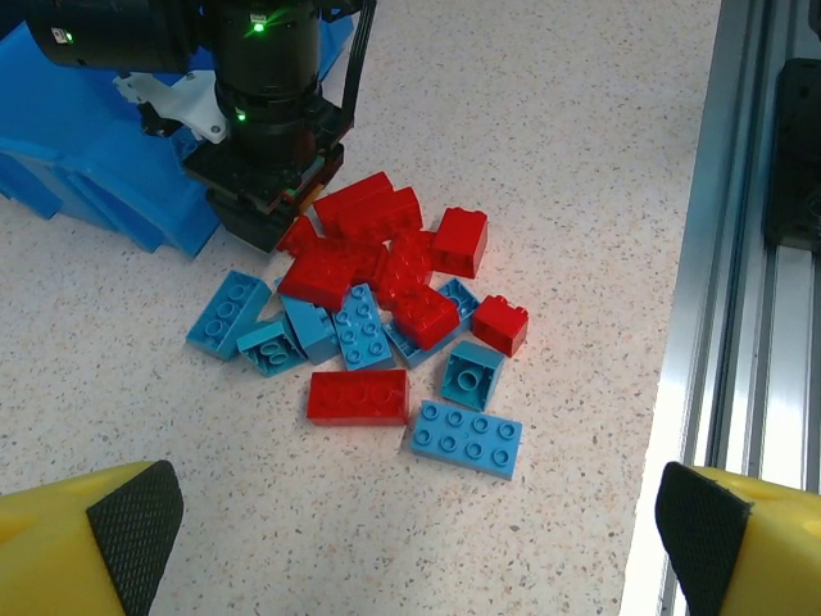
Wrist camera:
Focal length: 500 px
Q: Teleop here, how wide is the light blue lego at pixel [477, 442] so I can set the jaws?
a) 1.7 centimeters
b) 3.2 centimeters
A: b) 3.2 centimeters
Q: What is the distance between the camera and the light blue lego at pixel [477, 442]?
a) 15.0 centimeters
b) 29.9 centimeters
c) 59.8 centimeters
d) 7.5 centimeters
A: b) 29.9 centimeters
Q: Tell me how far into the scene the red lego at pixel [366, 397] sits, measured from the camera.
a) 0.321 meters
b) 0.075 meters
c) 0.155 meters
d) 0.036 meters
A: a) 0.321 meters
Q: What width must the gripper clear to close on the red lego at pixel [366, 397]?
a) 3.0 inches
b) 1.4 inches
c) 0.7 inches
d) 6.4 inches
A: b) 1.4 inches
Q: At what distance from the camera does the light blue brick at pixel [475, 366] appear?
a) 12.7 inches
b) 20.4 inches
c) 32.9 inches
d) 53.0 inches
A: a) 12.7 inches
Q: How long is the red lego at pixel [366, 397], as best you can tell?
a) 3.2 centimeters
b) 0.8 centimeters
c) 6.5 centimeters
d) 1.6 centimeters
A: c) 6.5 centimeters
